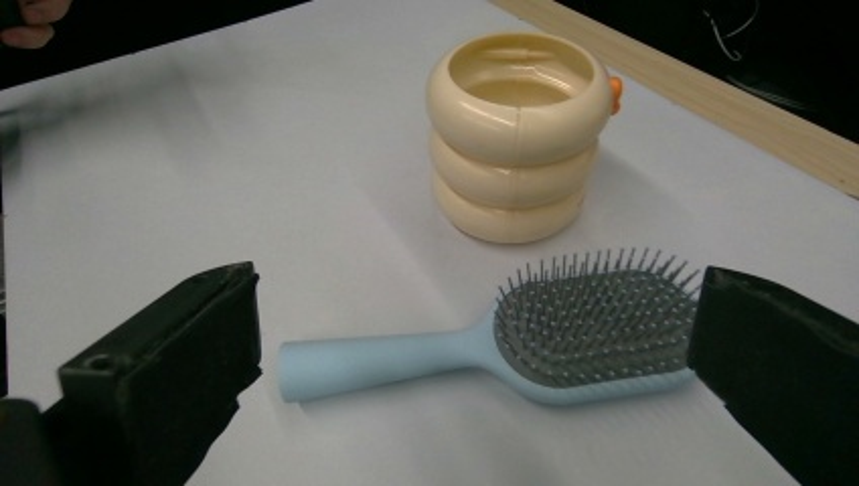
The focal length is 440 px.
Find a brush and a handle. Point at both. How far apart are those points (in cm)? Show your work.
Brush: pixel (580, 339), depth ≈ 21.5 cm
Handle: pixel (333, 367), depth ≈ 22.4 cm
Gap in the image plane ≈ 12.4 cm
Depth gap = 22.4 - 21.5 = 0.9 cm
Straight-line distance = √(gap in the image plane² + depth gap²) = √(12.4² + 0.9²) = 12.4 cm
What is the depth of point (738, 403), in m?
0.08
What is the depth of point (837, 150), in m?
0.35
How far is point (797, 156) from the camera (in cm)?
34.9
